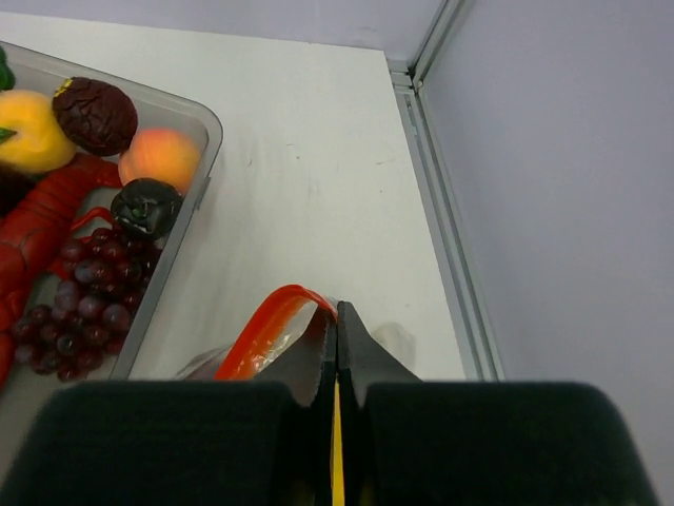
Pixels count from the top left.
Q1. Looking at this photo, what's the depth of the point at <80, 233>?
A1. About 0.404 metres

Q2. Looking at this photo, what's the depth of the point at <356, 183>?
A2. About 0.532 metres

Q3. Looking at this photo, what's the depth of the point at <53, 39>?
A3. About 0.512 metres

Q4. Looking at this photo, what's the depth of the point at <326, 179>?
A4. About 0.524 metres

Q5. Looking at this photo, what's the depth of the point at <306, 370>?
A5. About 0.086 metres

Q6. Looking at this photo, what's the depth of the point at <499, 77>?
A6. About 0.506 metres

